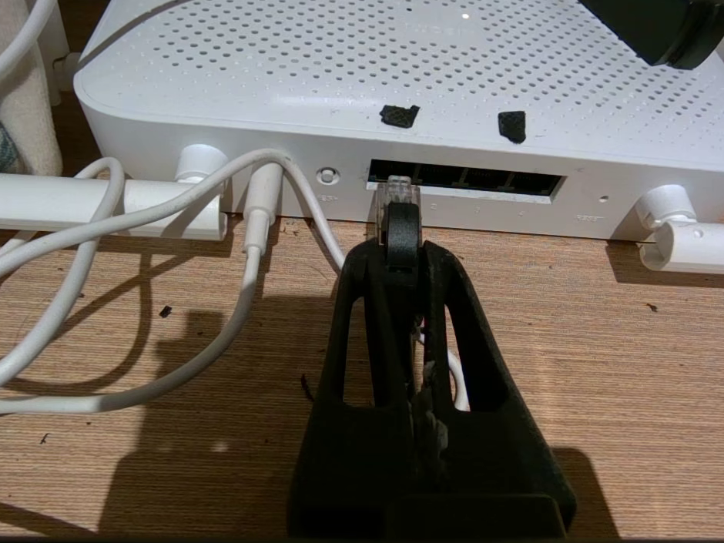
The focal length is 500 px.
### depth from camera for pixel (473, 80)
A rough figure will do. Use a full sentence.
Pixel (473, 80) lies at roughly 15 centimetres from the camera.

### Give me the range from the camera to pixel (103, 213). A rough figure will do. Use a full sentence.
The camera sees pixel (103, 213) at a depth of 11 centimetres.

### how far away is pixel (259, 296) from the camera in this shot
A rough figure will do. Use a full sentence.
Pixel (259, 296) lies at roughly 14 centimetres from the camera.

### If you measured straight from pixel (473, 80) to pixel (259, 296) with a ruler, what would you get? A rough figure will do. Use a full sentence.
The direct distance between pixel (473, 80) and pixel (259, 296) works out to 9 centimetres.

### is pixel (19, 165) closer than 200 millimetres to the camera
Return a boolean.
true

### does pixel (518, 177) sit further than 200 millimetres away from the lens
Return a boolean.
false

